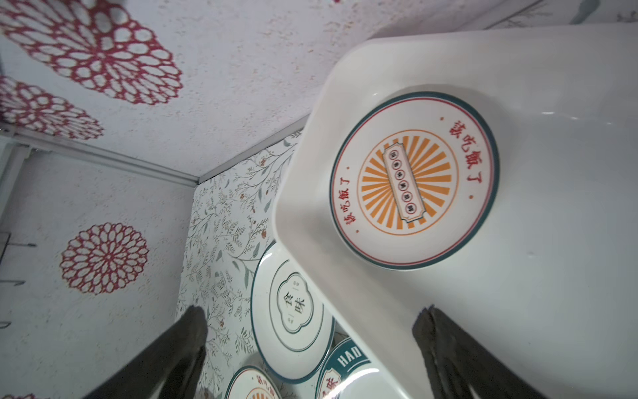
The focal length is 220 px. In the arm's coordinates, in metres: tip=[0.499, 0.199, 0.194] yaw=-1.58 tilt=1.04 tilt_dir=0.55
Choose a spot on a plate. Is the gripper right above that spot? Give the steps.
Plate: at (415, 176)
Where the gripper would land: (437, 302)
Offset right in the picture ≈ 0.002 m
Offset up in the picture ≈ 0.116 m
Picture right, in the arm's axes = (cos(yaw), sin(yaw)) = (cos(-1.58), sin(-1.58)) = (-0.009, -1.000)
Picture up, in the arm's axes = (-sin(yaw), cos(yaw)) = (1.000, -0.009)
Move = offset right × picture right + offset up × picture up = 0.002 × (-0.009, -1.000) + 0.116 × (1.000, -0.009) = (0.116, -0.003) m
Goal = tip + move = (0.499, 0.199) + (0.116, -0.003) = (0.615, 0.196) m
Length of the move = √(0.116² + (-0.003)²) = 0.116 m
Lined up (within 0.02 m)? 0.116 ≥ 0.02, so no
